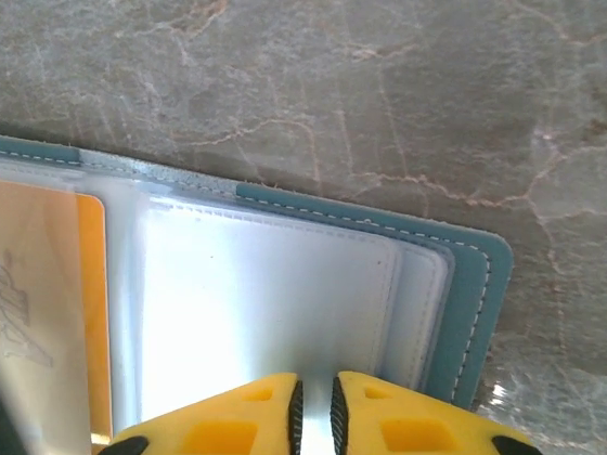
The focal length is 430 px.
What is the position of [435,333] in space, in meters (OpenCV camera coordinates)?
(0.027, 0.022, 0.087)

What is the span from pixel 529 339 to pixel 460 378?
17mm

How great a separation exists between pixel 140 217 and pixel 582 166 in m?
0.091

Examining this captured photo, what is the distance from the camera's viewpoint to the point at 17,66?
0.351 ft

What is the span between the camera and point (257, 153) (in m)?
0.093

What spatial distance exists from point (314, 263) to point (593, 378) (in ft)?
0.200

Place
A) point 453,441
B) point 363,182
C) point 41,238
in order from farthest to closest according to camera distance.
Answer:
point 41,238
point 363,182
point 453,441

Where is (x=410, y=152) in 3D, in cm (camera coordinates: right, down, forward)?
(2.1, -1.5, 8.2)

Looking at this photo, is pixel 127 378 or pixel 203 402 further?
pixel 127 378

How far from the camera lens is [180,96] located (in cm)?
9.5

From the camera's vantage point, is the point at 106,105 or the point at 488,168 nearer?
the point at 488,168

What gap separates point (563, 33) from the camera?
69 millimetres

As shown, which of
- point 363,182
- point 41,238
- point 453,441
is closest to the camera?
point 453,441

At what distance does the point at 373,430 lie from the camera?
6.4 centimetres

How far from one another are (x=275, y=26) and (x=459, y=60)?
3.6 centimetres

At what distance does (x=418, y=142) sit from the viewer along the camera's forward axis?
81 millimetres

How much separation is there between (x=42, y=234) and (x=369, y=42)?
0.090 m

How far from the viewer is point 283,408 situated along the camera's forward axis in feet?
0.237

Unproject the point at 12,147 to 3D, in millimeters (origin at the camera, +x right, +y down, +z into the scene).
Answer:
(-74, -20, 109)

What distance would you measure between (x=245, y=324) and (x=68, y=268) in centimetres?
4.8

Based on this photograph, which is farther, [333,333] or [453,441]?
[333,333]

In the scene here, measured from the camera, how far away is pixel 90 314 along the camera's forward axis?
109mm

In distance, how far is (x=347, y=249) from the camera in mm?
86
